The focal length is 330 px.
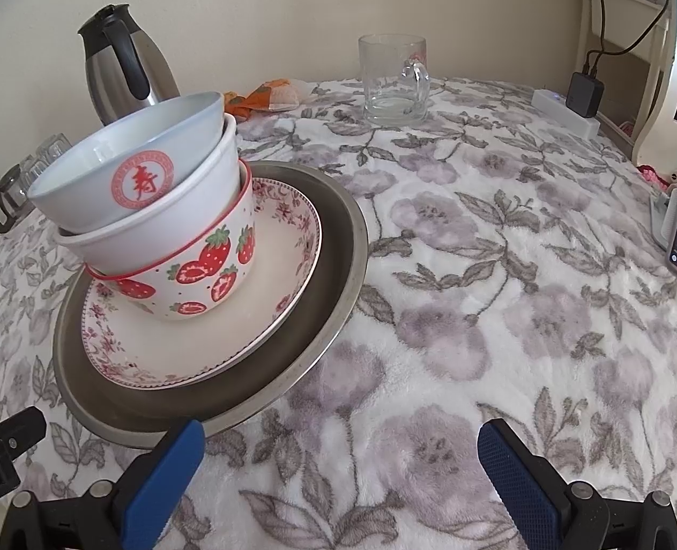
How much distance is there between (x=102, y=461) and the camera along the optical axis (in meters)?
0.168

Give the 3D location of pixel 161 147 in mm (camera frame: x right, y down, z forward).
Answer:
(-67, -52, 107)

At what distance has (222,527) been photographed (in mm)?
140

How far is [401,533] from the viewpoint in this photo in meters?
0.131

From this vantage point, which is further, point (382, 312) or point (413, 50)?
point (413, 50)

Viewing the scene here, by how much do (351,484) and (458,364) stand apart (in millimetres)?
96

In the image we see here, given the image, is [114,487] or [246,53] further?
[246,53]

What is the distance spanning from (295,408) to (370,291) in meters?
0.095

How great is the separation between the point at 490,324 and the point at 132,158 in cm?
21.9

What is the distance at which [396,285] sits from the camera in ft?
0.747

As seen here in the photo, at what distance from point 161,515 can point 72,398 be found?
132mm

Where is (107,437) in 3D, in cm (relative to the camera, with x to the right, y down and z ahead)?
(-11.6, 7.6, 11.9)

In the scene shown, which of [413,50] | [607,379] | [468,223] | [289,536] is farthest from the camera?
[413,50]

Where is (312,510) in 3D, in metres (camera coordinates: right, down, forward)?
(-0.015, 0.126, 0.145)

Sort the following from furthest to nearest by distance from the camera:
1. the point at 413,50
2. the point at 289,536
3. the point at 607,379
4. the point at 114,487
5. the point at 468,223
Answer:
1. the point at 413,50
2. the point at 468,223
3. the point at 607,379
4. the point at 289,536
5. the point at 114,487

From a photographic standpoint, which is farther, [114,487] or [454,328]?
[454,328]

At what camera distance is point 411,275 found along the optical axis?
9.12 inches

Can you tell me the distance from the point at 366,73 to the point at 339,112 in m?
0.072

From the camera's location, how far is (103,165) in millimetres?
94

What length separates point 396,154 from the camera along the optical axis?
0.337 m

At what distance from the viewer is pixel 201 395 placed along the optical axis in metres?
0.142

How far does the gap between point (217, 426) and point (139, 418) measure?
5.8 centimetres

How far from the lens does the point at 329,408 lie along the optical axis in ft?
0.595
